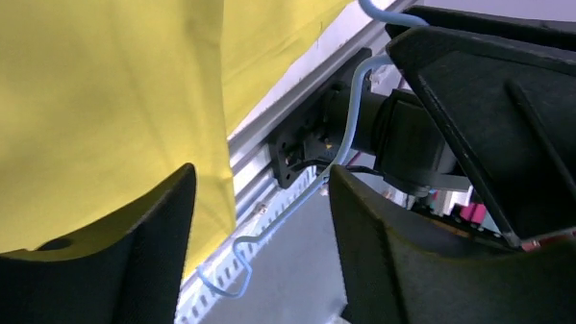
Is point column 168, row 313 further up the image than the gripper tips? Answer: No.
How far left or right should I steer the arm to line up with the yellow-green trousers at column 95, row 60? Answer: Left 7.4 cm.
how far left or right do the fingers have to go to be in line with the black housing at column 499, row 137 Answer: Right 7.9 cm.
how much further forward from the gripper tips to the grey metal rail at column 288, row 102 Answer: 16.1 cm.
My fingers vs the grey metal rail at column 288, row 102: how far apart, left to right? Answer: Right 2.3 cm.
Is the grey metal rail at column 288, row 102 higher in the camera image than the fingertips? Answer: Yes.
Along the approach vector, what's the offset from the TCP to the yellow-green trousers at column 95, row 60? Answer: 5.0 cm.
